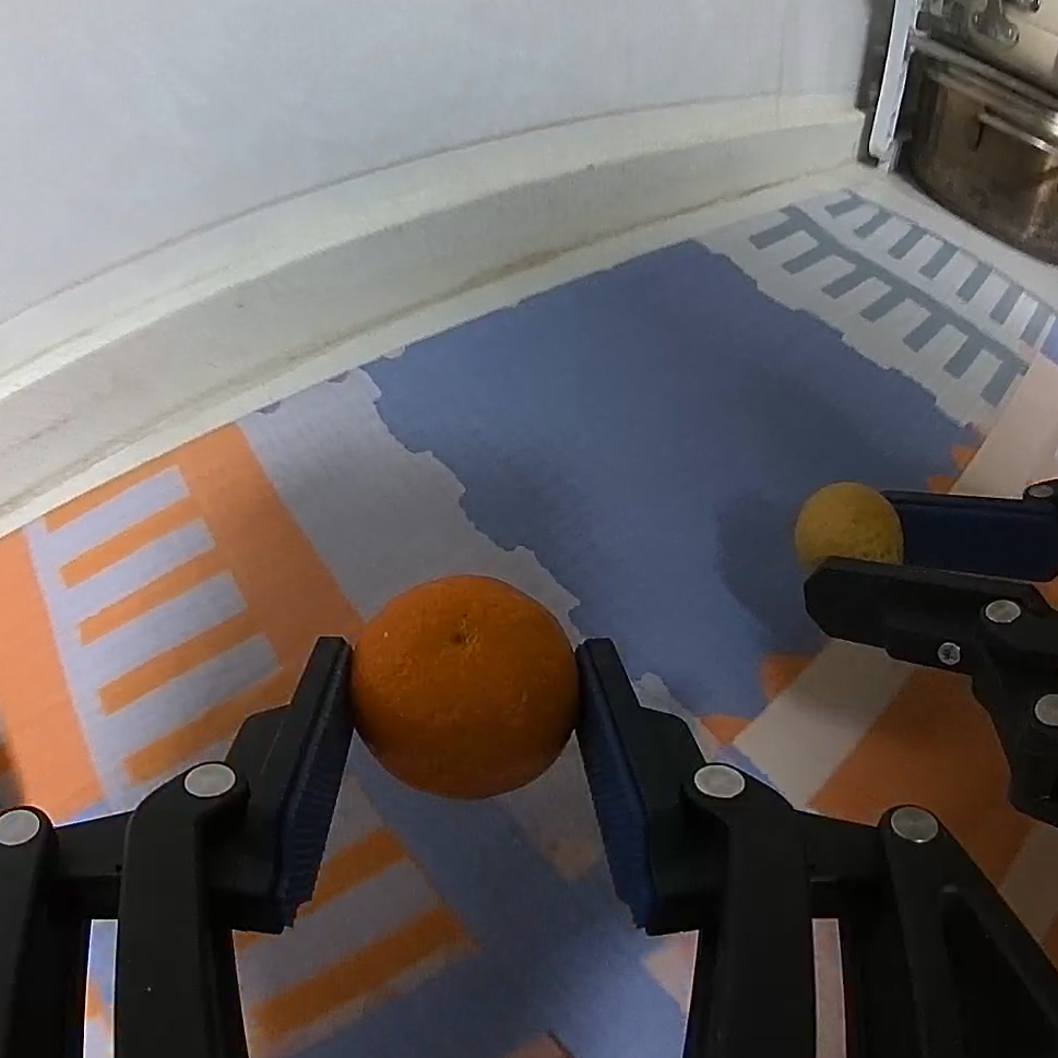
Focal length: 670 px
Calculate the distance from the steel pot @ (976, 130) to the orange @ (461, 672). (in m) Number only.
0.512
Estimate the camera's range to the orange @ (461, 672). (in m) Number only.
0.099
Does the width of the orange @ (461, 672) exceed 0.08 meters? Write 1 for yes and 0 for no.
0
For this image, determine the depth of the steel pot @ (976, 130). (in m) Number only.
0.320
